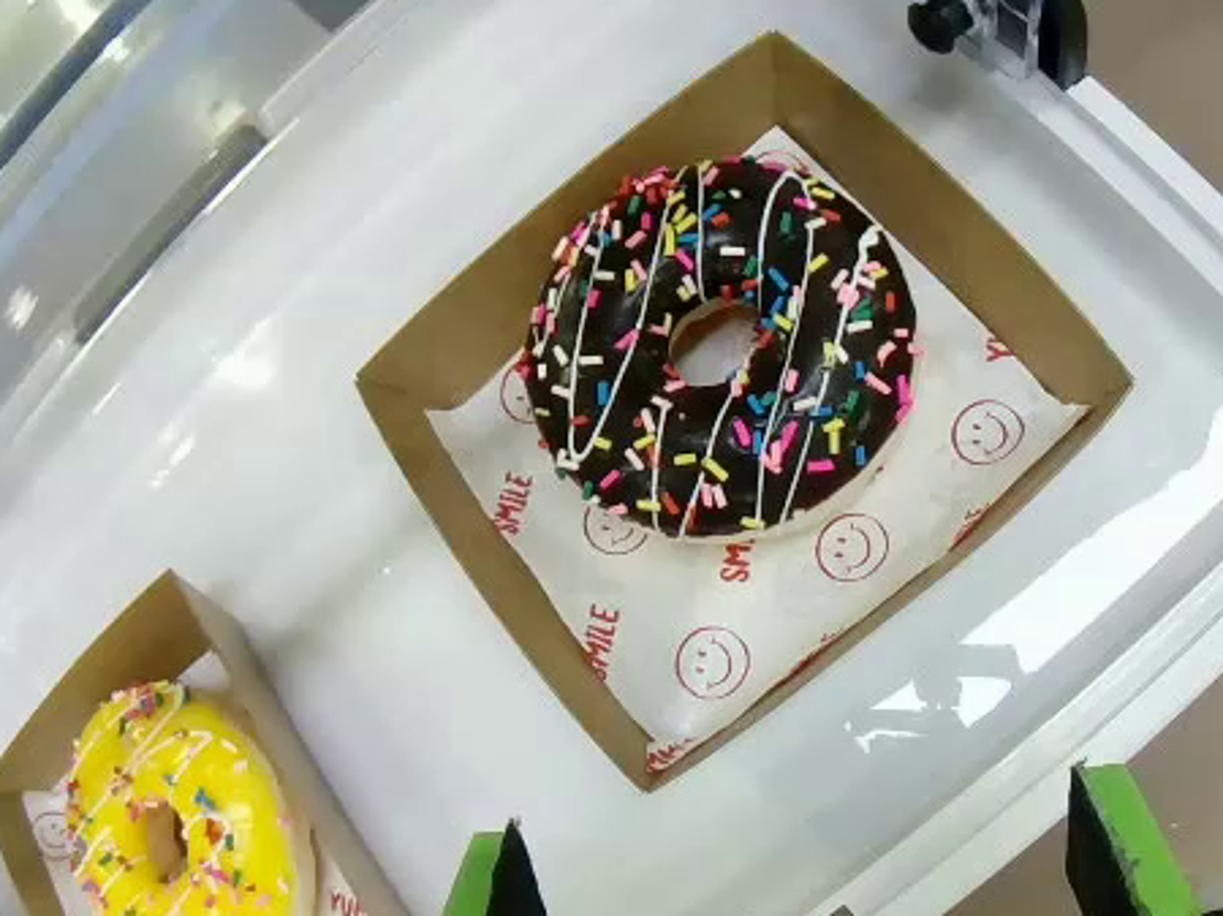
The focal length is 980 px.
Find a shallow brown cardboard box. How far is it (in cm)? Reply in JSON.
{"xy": [770, 82], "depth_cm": 24.0}
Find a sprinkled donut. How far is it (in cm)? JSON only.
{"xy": [729, 458], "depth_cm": 20.8}
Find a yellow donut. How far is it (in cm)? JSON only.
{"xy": [207, 911], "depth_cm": 22.1}
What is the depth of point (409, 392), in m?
0.25
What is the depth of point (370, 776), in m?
0.25
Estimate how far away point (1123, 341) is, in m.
0.23
